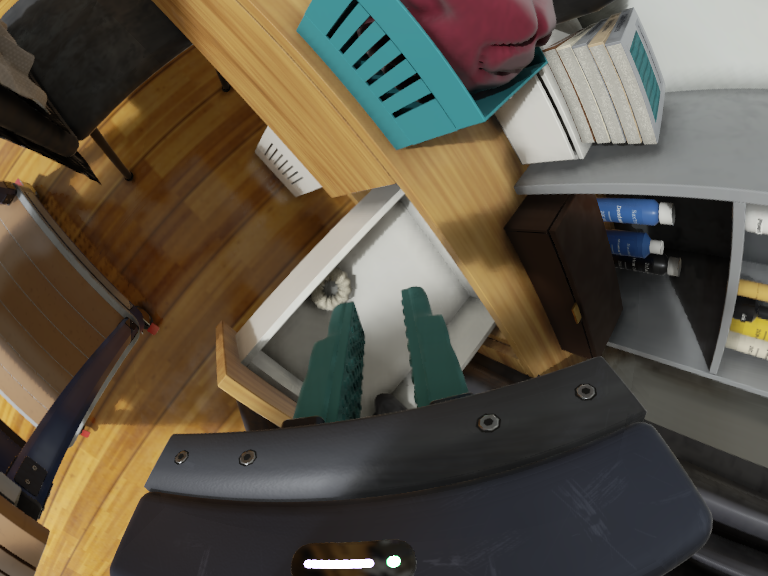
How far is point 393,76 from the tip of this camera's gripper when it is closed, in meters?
0.204

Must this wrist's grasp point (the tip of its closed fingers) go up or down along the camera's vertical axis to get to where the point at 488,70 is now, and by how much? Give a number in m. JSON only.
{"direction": "up", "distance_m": 0.173}

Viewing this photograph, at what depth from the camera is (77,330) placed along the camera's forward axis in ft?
1.896

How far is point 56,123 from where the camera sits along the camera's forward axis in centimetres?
23.2

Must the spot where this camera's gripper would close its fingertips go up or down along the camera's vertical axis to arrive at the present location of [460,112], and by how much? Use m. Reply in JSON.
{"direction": "up", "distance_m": 0.147}

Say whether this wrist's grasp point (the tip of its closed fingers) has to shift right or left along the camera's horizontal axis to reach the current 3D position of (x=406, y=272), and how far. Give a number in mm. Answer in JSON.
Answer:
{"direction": "right", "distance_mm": 41}

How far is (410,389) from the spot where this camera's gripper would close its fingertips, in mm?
478

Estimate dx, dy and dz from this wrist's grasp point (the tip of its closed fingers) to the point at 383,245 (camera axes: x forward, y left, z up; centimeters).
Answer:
(39.8, 0.0, 8.4)

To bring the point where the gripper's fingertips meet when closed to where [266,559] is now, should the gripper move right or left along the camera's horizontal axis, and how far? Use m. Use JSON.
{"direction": "left", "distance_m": 0.018}

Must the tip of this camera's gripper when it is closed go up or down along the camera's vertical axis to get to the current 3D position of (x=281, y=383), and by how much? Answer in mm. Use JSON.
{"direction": "down", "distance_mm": 115}

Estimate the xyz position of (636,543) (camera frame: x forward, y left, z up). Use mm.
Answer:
(24, -34, -34)

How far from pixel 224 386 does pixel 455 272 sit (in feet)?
1.545

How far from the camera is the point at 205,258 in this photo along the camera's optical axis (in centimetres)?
87.5

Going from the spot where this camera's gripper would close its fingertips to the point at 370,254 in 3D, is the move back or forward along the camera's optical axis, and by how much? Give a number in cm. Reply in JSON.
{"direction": "forward", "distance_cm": 38.9}

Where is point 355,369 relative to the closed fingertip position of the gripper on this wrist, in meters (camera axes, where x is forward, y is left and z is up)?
(-0.034, 0.010, -0.019)

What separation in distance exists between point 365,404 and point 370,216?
0.357 m

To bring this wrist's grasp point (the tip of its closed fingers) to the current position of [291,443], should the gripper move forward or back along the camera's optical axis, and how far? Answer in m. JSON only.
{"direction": "back", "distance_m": 0.091}

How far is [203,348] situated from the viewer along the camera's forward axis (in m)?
0.911

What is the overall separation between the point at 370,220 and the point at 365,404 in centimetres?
35.4

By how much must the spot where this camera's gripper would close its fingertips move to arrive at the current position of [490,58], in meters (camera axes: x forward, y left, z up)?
(0.030, -0.077, 0.175)
